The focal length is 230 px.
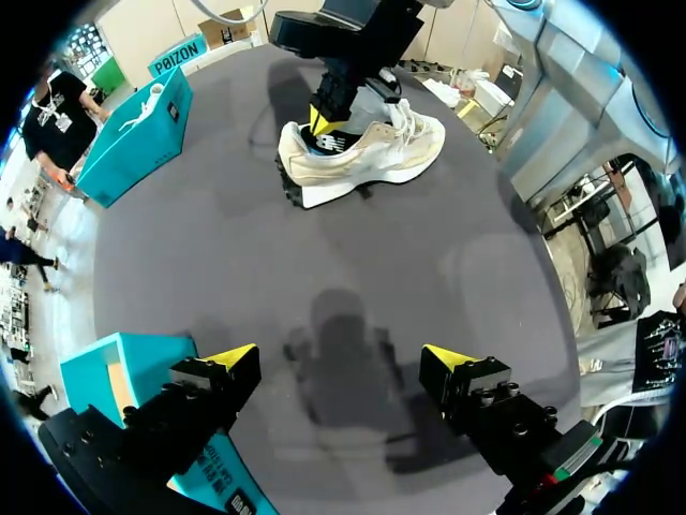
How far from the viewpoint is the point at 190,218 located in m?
0.33

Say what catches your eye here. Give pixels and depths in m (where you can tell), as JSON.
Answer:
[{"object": "teal shoebox", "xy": [151, 355]}, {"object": "shoe", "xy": [370, 156], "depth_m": 0.267}]

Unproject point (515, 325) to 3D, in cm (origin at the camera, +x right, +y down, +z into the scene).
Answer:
(27.8, 10.1, 27.4)

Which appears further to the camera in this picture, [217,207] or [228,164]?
[228,164]

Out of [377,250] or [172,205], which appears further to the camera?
[172,205]

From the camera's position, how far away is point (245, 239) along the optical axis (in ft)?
1.03

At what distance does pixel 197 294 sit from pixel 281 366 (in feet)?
0.54

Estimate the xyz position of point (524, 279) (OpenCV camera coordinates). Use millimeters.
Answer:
(315, 29, 295)

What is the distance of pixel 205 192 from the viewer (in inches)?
13.54

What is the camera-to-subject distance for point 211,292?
0.958 ft

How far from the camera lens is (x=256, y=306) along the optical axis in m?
0.29

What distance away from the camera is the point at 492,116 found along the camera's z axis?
1562 millimetres

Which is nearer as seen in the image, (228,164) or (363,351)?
(363,351)

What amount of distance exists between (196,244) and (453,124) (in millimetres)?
571

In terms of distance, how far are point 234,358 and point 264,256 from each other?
238mm

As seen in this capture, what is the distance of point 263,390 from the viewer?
254 mm

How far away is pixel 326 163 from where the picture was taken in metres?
0.26

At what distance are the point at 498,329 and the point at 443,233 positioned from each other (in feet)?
0.58
